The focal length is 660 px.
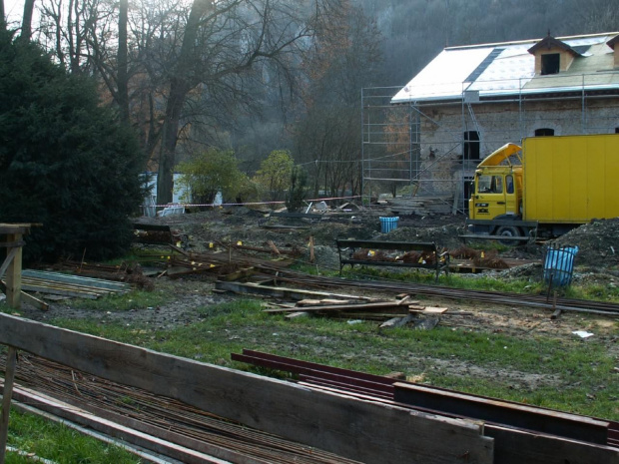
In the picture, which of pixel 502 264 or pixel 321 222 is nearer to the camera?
pixel 502 264

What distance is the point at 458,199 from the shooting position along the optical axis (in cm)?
3516

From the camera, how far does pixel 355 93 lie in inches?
2325

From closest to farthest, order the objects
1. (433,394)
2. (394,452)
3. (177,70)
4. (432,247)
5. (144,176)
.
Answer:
(394,452) < (433,394) < (432,247) < (144,176) < (177,70)

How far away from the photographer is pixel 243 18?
34875mm

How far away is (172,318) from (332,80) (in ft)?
167

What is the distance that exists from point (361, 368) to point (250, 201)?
106 feet

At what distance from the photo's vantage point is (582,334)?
1030 cm

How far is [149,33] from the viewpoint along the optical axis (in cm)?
3294

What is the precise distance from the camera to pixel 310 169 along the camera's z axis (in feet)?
152

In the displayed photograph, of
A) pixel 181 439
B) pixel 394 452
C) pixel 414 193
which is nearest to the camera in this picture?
pixel 394 452

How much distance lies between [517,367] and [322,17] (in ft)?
88.2

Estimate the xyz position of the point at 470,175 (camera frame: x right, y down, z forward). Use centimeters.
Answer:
(880, -310, 3612)

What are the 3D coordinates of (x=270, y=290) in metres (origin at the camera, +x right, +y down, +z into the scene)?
(-0.79, 1.18, 13.27)

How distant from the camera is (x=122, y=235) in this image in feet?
57.2

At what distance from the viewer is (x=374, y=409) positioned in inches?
104

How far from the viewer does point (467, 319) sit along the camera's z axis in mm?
11320

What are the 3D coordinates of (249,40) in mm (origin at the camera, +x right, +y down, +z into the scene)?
(-3087, -9797, 33844)

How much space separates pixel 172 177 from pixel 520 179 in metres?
21.4

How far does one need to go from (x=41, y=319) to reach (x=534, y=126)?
30533 mm

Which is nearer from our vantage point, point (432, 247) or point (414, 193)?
point (432, 247)

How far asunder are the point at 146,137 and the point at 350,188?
48.2ft
